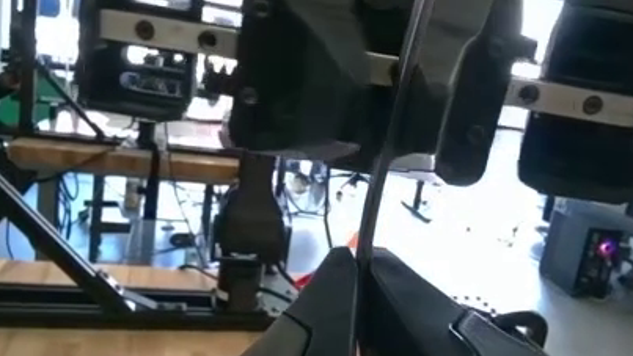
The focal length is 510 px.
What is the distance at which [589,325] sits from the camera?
274.9 centimetres

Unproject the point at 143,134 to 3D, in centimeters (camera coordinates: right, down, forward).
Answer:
(-53.8, -13.6, 160.4)

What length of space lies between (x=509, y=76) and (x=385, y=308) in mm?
92

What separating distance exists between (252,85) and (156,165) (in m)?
1.454

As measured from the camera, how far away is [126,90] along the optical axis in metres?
0.175

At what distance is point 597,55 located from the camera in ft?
0.540

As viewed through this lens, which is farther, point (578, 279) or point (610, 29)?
point (578, 279)

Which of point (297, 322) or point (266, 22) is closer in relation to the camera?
point (297, 322)

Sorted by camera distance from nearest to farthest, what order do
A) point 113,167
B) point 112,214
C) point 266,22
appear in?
1. point 266,22
2. point 113,167
3. point 112,214

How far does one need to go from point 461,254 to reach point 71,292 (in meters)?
3.332

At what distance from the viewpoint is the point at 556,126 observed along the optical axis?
17.1 centimetres

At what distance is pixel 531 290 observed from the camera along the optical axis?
313.0 centimetres

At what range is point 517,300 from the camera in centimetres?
295.8

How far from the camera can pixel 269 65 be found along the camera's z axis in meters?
0.150

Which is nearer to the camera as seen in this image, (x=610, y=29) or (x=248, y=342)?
(x=610, y=29)

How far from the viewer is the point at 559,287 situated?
3237 millimetres

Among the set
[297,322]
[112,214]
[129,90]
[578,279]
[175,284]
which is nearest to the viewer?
[297,322]

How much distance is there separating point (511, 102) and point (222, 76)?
0.093 m

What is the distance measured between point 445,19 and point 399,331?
0.092m

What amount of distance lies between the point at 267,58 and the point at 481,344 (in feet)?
0.350

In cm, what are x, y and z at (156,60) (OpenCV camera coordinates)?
(-5.4, -4.0, 17.6)

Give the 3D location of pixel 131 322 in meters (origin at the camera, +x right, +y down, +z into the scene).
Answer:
(-0.213, 0.166, 0.587)

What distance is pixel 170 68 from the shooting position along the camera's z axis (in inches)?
6.97
